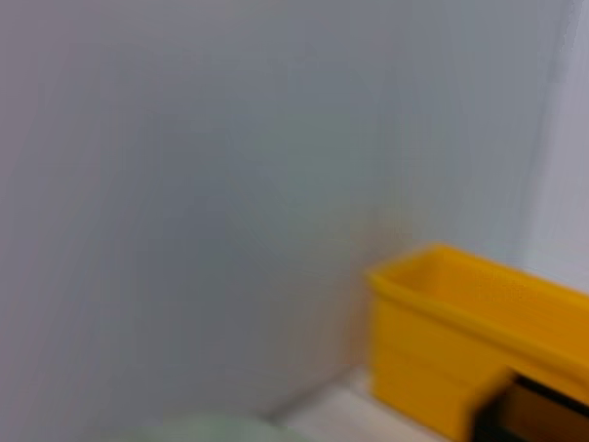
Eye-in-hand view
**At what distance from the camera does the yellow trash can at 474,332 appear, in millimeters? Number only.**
448

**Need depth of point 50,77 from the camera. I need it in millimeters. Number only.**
298

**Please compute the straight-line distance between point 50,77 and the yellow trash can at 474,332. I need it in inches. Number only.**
13.2

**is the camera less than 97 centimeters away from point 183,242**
yep

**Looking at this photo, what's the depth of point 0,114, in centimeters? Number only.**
28.6

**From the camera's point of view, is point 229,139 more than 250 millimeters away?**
yep

